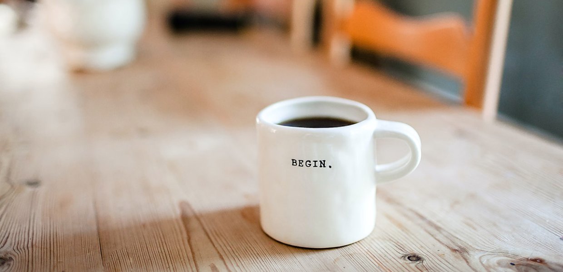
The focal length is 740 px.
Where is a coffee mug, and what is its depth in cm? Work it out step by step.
Position in the image: (323, 169)
Endpoints: (277, 240), (365, 106)
Apparent size = sqrt((365 - 277)^2 + (240 - 106)^2) = 160 px
Actual size ≈ 11.5 cm
Distance = focal length * actual size / apparent size = 740 * 11.5 / 160 = 53.2 cm
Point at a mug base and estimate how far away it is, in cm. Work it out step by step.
Position in the image: (312, 244)
Endpoints: (262, 230), (368, 235)
Apparent size = sqrt((368 - 262)^2 + (235 - 230)^2) = 106 px
Actual size ≈ 7.8 cm
Distance = focal length * actual size / apparent size = 740 * 7.8 / 106 = 54.5 cm
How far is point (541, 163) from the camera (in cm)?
67.6
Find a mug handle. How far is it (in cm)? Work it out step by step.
Position in the image: (401, 163)
Endpoints: (396, 178), (400, 122)
Apparent size = sqrt((400 - 396)^2 + (178 - 122)^2) = 56 px
Actual size ≈ 4.1 cm
Distance = focal length * actual size / apparent size = 740 * 4.1 / 56 = 54.2 cm
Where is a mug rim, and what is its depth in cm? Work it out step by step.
Position in the image: (316, 99)
Endpoints: (256, 115), (373, 112)
Apparent size = sqrt((373 - 256)^2 + (115 - 112)^2) = 117 px
Actual size ≈ 8.8 cm
Distance = focal length * actual size / apparent size = 740 * 8.8 / 117 = 55.7 cm
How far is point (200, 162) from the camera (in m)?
0.71
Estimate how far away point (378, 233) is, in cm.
56.1
